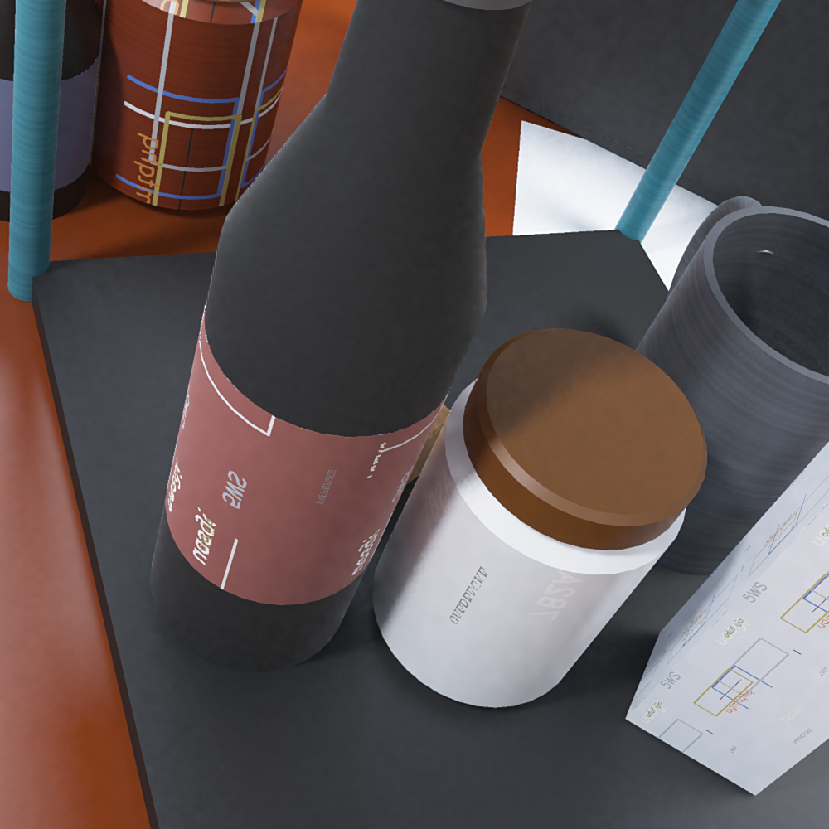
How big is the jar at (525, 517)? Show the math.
True size ≈ 11.4 cm
Opposite edges: (407, 668), (650, 361)
Apparent size = √((650 - 407)² + (668 - 361)²) = 392 px
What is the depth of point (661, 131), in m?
0.556
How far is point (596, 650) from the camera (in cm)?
39.1
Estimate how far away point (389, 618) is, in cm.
35.9
